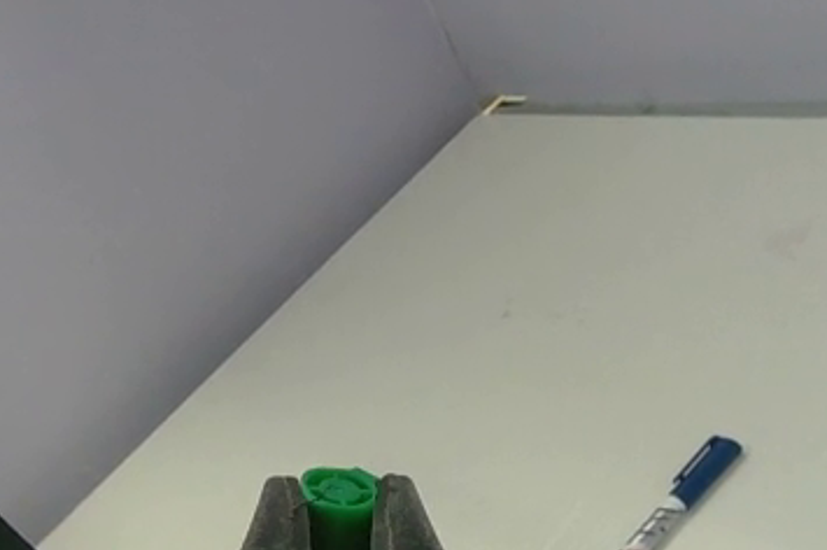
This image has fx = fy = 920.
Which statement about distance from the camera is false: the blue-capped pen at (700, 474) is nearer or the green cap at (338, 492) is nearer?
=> The blue-capped pen is nearer
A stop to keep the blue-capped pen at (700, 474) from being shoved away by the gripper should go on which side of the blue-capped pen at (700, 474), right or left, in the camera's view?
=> Right
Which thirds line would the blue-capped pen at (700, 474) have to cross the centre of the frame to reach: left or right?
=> Left
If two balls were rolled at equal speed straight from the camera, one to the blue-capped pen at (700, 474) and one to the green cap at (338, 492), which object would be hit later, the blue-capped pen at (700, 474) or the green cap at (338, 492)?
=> The blue-capped pen
